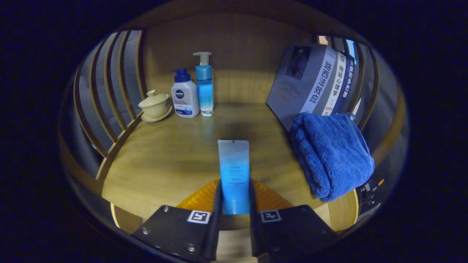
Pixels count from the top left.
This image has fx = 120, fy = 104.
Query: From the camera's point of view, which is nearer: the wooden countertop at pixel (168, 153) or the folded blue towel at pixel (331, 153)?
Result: the folded blue towel
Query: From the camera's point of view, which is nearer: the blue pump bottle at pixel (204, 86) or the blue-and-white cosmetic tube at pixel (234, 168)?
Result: the blue-and-white cosmetic tube
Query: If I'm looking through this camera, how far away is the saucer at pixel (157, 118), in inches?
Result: 9.9 inches
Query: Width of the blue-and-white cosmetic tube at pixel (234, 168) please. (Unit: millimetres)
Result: 35 millimetres
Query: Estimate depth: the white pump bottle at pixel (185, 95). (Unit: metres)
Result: 0.235 metres
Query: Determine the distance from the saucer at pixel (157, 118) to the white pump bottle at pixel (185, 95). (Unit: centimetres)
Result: 10.2 centimetres
